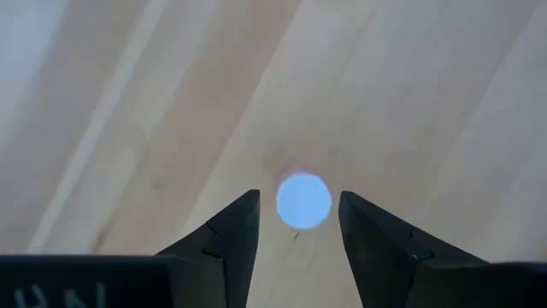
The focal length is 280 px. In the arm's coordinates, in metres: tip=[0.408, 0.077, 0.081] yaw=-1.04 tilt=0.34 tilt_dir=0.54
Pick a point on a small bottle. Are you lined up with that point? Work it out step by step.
Small bottle: pixel (303, 201)
Spot straight below the gripper: (298, 196)
Error right in the image ≈ 0.003 m
Error up in the image ≈ -0.002 m
Image right, in the arm's axes = (cos(yaw), sin(yaw)) = (cos(-1.04), sin(-1.04)) = (0.506, -0.862)
Image up, in the arm's axes = (-sin(yaw), cos(yaw)) = (0.862, 0.506)
Move = error right × image right + error up × image up = 0.003 × (0.506, -0.862) + (-0.002) × (0.862, 0.506) = (0.000, -0.004) m
Goal = tip + move = (0.408, 0.077) + (0.000, -0.004) = (0.408, 0.073) m
Length of the move = √(0.000² + (-0.004)²) = 0.004 m
Lined up (within 0.02 m)? 0.004 < 0.02, so yes
